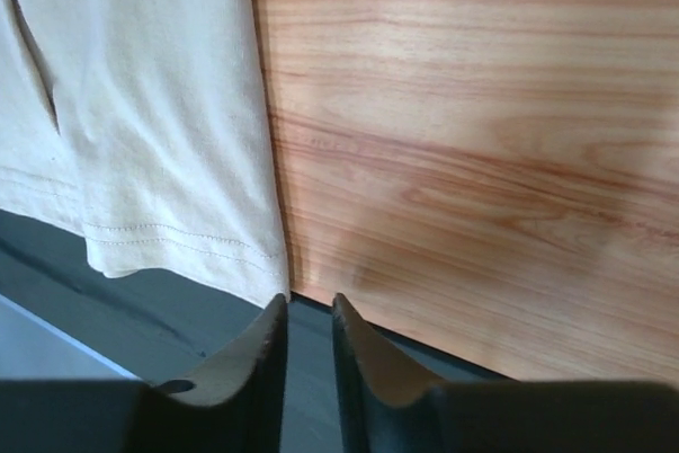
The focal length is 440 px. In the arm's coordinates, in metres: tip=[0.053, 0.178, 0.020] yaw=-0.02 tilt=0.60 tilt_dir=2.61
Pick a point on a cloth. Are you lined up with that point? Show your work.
Cloth: at (114, 124)
Where the gripper would land if it went straight down: (326, 289)
Gap right in the picture ~ -0.098 m
Gap up in the picture ~ 0.045 m
Picture right, in the arm's axes = (cos(yaw), sin(yaw)) = (cos(-0.02), sin(-0.02)) = (1.000, -0.020)
Picture up, in the arm's axes = (-sin(yaw), cos(yaw)) = (0.020, 1.000)
Move = gap right * picture right + gap up * picture up = -0.098 * (1.000, -0.020) + 0.045 * (0.020, 1.000) = (-0.097, 0.047) m
Goal = tip + move = (0.053, 0.178) + (-0.097, 0.047) = (-0.044, 0.225) m
Distance to move = sqrt((-0.097)**2 + 0.047**2) = 0.108 m
Lined up (within 0.02 m)? 0.108 >= 0.02, so no
